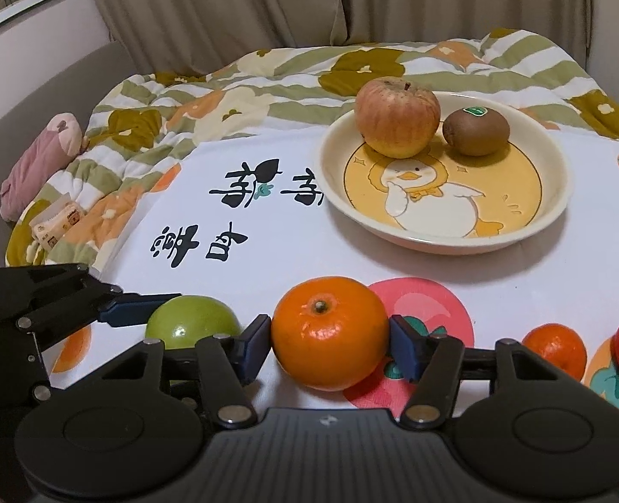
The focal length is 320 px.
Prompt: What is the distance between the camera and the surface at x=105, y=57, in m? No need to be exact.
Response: Close to 1.05 metres.

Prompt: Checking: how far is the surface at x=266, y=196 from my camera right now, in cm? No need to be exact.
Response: Roughly 28 centimetres from the viewpoint.

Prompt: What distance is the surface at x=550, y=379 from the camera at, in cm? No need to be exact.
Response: The camera is 6 centimetres from the surface at x=550, y=379.

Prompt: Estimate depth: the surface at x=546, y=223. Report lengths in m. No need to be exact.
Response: The camera is 0.15 metres from the surface at x=546, y=223.

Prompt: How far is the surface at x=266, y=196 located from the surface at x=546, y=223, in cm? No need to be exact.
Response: I'd say 22 centimetres.

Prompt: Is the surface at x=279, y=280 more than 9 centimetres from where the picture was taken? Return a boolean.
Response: True

